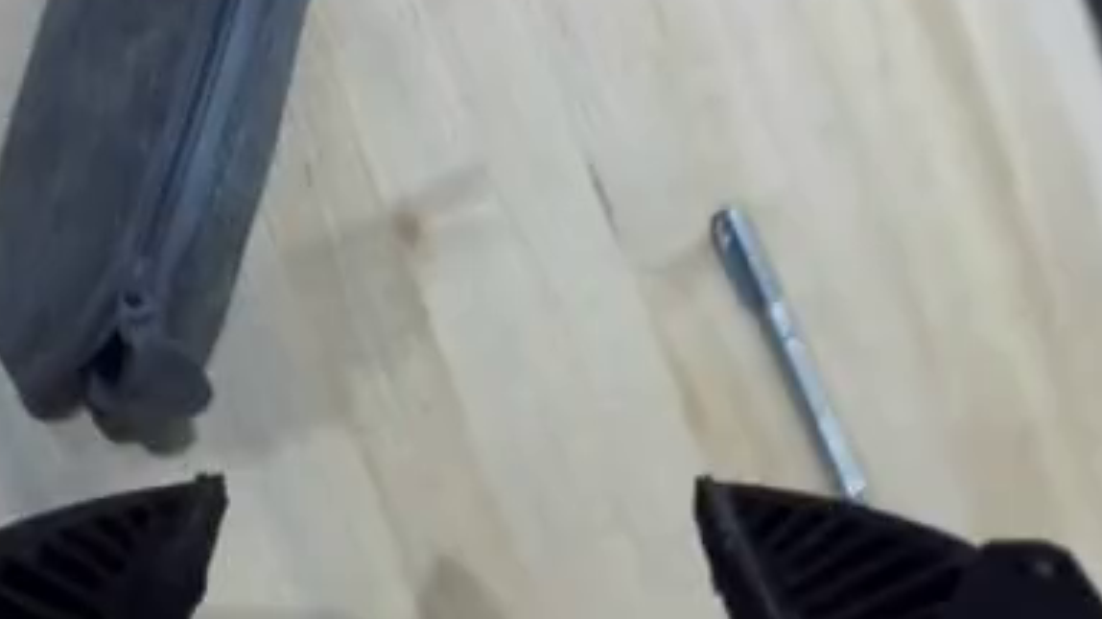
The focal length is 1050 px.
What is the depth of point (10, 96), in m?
0.353
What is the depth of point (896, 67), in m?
0.494
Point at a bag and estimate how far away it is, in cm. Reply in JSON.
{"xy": [139, 145], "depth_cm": 28.0}
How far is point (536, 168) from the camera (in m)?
0.421
